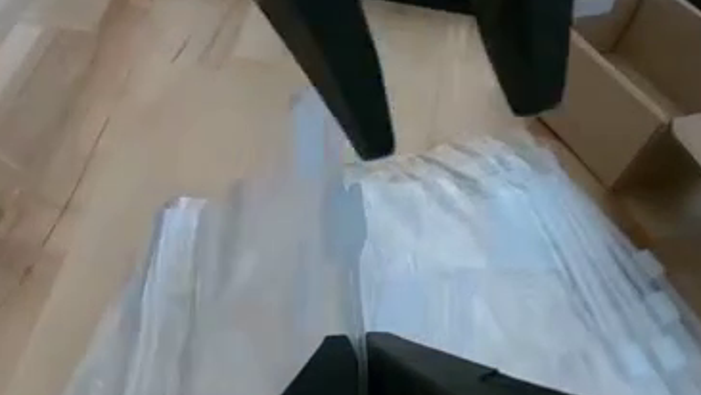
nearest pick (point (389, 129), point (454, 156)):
Point (389, 129)
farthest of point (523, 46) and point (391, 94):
Point (391, 94)
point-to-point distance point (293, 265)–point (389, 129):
179 mm
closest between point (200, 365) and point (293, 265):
Point (200, 365)
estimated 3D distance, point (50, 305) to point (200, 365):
68 mm
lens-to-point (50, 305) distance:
240 mm
